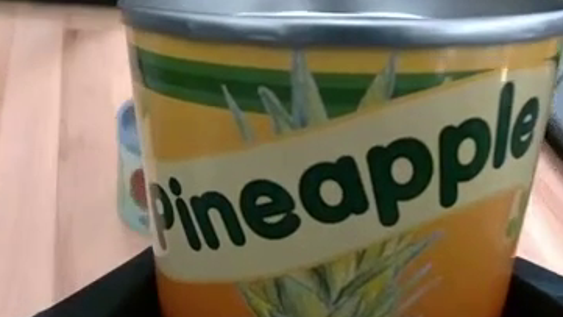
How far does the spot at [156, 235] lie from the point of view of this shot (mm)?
80 millimeters
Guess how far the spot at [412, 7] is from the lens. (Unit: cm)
9.2 centimeters
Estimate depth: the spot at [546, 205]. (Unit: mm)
517 millimeters
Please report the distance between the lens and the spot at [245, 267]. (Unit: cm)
7.0 centimeters
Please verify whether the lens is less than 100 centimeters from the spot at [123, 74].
yes
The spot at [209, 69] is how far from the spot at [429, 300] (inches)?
1.7 inches
